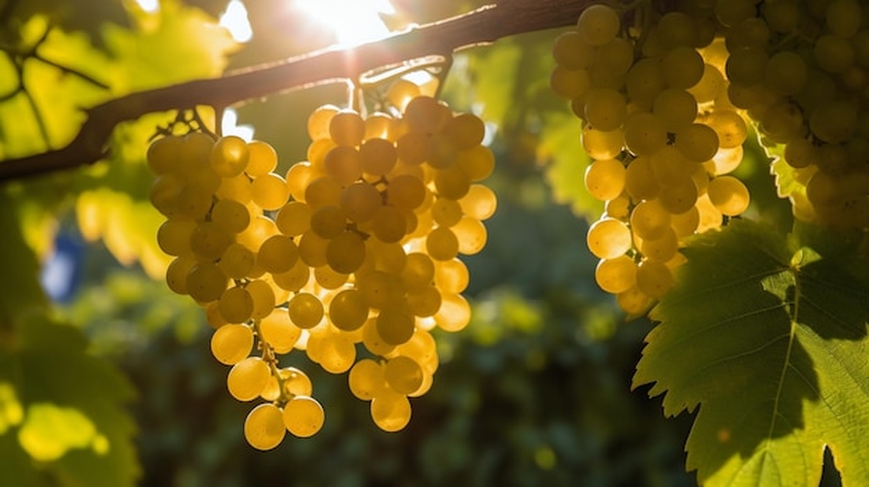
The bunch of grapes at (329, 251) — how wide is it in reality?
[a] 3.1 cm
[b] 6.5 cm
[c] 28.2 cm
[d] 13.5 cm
d
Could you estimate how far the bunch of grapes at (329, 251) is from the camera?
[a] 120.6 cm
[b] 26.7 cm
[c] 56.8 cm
c
